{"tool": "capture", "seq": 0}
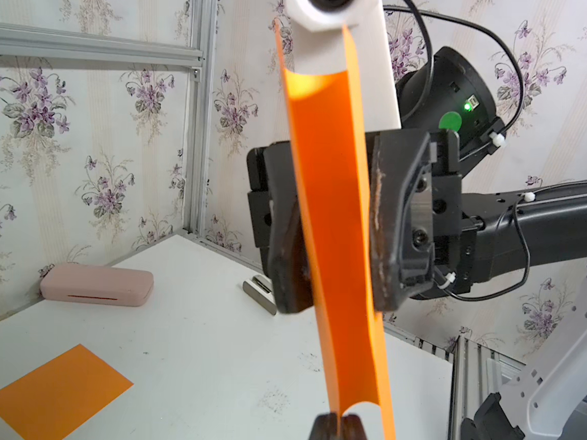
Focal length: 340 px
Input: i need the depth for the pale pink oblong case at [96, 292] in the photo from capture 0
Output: Somewhere near 23.8 inches.
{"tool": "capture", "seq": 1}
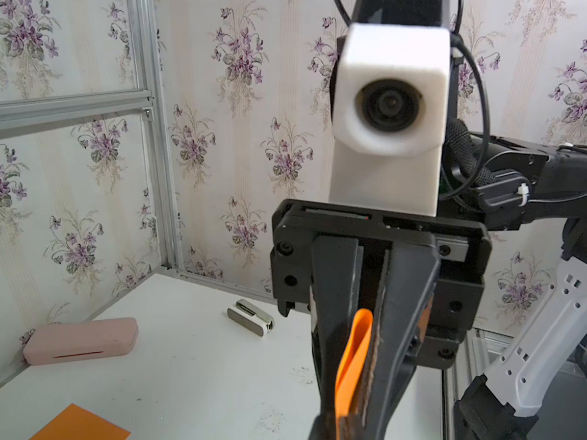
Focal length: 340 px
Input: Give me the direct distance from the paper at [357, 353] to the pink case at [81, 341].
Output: Just about 28.2 inches.
